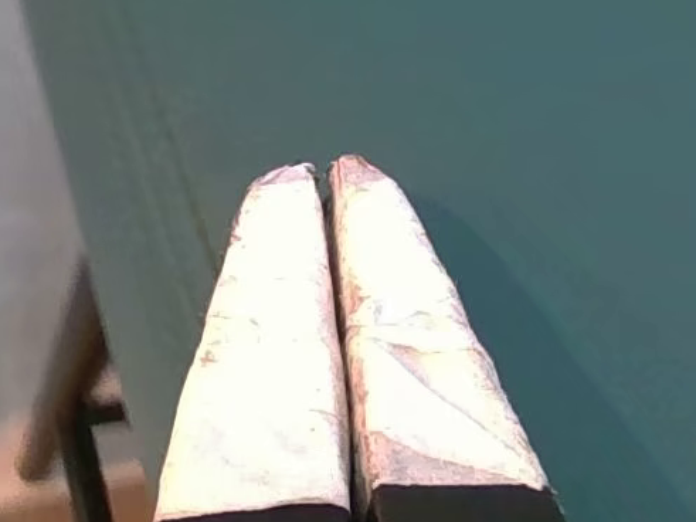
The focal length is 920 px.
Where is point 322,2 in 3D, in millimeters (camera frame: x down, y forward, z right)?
(-63, 225, -7)

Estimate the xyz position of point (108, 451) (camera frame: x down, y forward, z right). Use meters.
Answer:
(0.157, 0.744, -0.198)

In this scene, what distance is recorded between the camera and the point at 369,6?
8.97 inches

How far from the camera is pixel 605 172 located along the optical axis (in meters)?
0.211

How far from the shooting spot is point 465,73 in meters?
0.222

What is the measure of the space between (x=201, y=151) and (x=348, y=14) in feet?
0.195

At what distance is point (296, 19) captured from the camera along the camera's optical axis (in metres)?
0.220

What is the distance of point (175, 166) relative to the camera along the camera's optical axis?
186 millimetres

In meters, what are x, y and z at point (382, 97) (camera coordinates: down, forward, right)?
(-0.037, 0.211, 0.007)

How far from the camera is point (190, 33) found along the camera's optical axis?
20.9 cm

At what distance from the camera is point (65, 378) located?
23.58 inches

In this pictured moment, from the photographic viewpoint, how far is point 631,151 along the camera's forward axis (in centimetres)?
21.7

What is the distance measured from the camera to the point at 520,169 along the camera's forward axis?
0.680 ft
